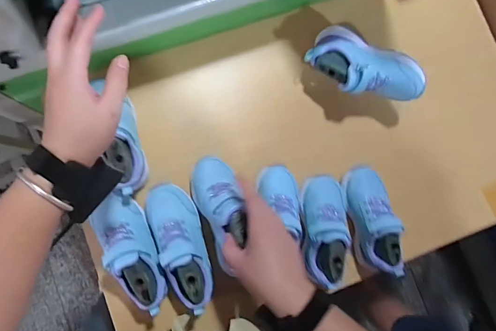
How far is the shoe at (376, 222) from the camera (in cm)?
58.9
